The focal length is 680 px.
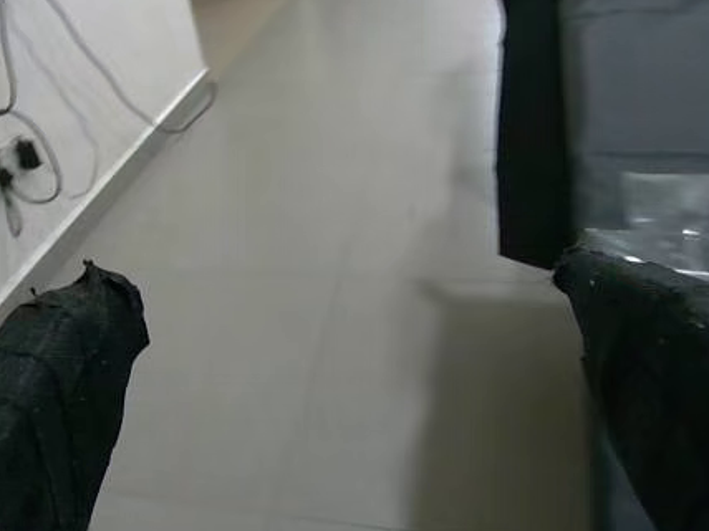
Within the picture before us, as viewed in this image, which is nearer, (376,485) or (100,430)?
(100,430)

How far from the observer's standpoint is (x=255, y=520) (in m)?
0.989

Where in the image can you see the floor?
[332,245]

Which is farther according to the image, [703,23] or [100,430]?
[703,23]

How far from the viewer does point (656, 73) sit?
16.34 inches

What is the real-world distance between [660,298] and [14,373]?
7.4 cm

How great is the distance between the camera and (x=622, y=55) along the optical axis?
44.0 cm

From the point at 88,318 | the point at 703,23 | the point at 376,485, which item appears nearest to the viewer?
the point at 88,318

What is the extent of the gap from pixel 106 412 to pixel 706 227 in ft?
0.911

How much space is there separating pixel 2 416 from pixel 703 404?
72 mm

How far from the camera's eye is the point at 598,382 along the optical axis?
98mm

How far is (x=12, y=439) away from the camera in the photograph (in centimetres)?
6.4

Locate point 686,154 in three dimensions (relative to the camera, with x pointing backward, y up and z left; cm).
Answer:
(-34.2, 5.5, -16.3)

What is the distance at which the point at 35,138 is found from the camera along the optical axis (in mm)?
1413

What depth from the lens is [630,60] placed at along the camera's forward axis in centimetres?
43.3

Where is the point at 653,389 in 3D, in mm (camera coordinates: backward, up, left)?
(-84, -15, -35)

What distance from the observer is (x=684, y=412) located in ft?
0.255
